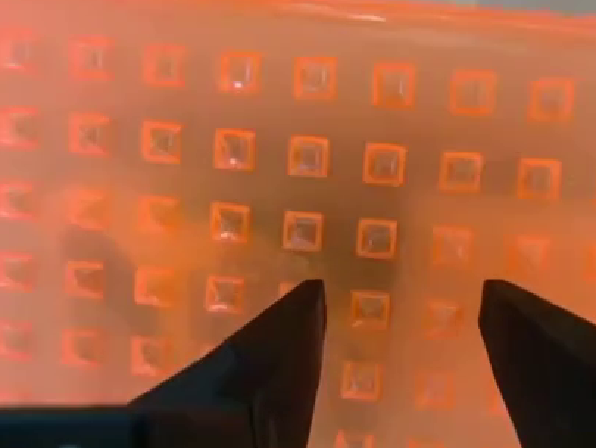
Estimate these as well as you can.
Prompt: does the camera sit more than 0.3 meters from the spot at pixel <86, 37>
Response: no

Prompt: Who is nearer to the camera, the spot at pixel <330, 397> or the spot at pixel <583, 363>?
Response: the spot at pixel <583, 363>

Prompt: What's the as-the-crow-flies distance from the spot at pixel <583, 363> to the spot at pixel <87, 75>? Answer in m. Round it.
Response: 0.12 meters

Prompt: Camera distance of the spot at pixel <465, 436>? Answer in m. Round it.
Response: 0.12 meters

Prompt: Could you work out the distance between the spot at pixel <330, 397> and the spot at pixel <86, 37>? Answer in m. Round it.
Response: 0.11 meters

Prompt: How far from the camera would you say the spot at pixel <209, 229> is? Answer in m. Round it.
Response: 0.12 meters

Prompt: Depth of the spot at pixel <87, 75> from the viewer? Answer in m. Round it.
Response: 0.12 meters

